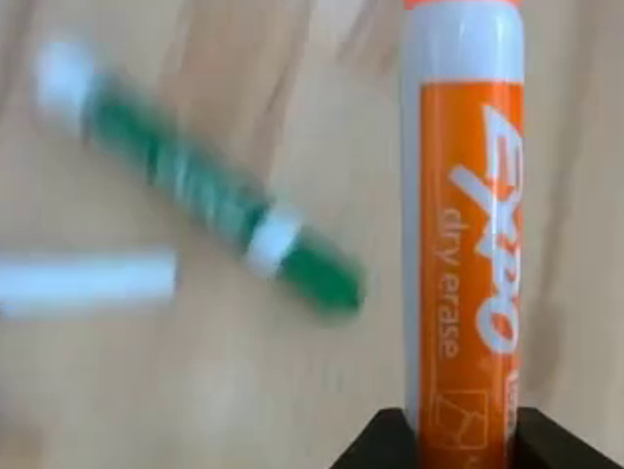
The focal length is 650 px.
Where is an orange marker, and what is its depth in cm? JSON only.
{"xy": [467, 278], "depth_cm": 8.9}
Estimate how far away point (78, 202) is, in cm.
20.7
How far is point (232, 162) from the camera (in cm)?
21.6
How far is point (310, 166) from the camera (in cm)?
22.0
